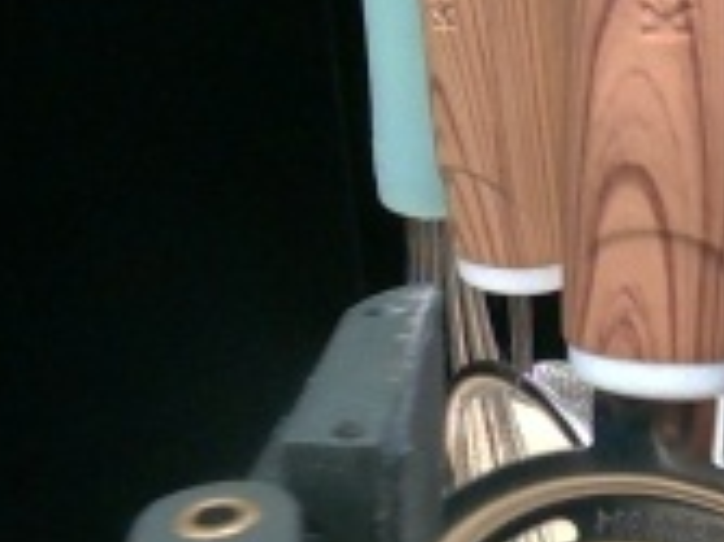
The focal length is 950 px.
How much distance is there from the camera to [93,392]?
1.29m

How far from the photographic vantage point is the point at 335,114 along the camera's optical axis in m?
1.41

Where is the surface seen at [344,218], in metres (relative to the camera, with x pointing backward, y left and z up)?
(-1.460, 0.018, 0.077)

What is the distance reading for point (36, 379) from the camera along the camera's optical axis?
124.0cm

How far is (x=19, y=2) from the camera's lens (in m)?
1.12

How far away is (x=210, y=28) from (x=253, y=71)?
81mm

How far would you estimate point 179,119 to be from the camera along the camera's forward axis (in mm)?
1262

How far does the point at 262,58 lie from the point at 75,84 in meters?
0.25

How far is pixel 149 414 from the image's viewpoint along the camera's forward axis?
1.34m

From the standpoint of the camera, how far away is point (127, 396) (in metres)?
1.31

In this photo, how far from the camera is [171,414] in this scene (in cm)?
136.0

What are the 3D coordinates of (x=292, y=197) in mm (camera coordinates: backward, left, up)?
(-1393, 89, 103)

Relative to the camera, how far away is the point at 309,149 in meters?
1.39

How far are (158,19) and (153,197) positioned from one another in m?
0.21

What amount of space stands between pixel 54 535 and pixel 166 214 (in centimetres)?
44.2

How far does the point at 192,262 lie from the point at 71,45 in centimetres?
30.6

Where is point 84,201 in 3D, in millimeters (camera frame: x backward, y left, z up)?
(-1216, 319, 80)
